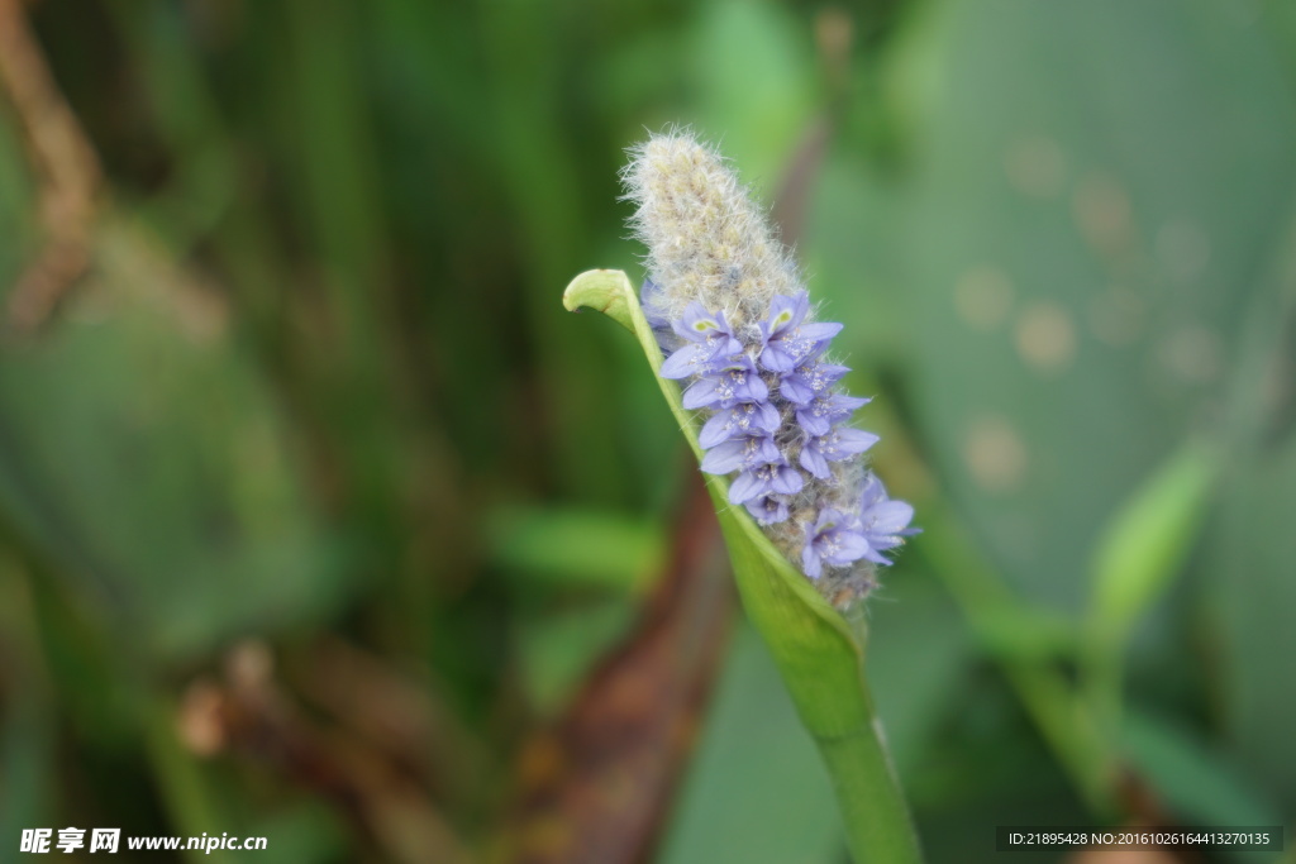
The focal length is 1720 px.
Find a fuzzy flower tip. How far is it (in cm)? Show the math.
Position in the image: (760, 368)
Endpoints: (651, 139), (861, 593)
Size in pixels = sqrt((861 - 651)^2 + (593 - 139)^2) = 500 px
True size: about 7.3 cm
Distance = focal length * true size / size in pixels = 1720 * 7.3 / 500 = 25.1 cm
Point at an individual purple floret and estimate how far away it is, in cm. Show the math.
Position in the image: (882, 520)
Endpoints: (875, 475), (889, 562)
Size in pixels = sqrt((889 - 875)^2 + (562 - 475)^2) = 88 px
True size: about 1.4 cm
Distance = focal length * true size / size in pixels = 1720 * 1.4 / 88 = 27.4 cm
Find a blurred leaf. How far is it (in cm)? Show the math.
Position in the image: (1149, 539)
Endpoints: (1097, 635), (1201, 445)
Size in pixels = sqrt((1201 - 1097)^2 + (635 - 445)^2) = 217 px
True size: about 4.3 cm
Distance = focal length * true size / size in pixels = 1720 * 4.3 / 217 = 34.1 cm
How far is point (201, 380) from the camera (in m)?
0.449
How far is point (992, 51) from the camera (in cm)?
43.1
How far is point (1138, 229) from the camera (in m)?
0.428
